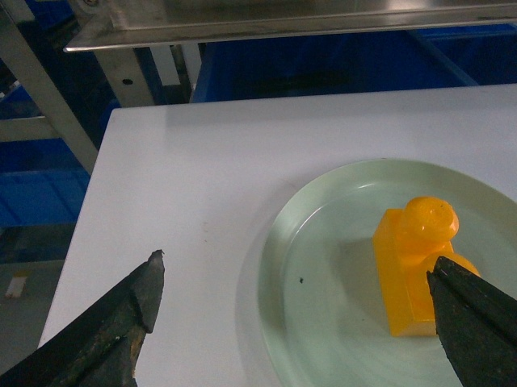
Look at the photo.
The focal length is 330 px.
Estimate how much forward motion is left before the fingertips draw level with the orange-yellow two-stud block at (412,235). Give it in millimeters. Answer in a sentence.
Ignoring sideways offset, the orange-yellow two-stud block at (412,235) is ahead of the fingertips along the gripper's axis by 55 mm.
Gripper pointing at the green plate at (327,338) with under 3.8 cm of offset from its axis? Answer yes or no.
No.
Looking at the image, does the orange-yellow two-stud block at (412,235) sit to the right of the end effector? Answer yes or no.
Yes.
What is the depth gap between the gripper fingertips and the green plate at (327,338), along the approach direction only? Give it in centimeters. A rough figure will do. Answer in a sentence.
Ignoring sideways offset, the green plate at (327,338) is ahead of the fingertips along the gripper's axis by 4 cm.
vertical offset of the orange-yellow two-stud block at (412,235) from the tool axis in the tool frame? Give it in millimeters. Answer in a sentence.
For the arm to point straight at the orange-yellow two-stud block at (412,235), its up/down shift in the end effector's frame is 27 mm down.
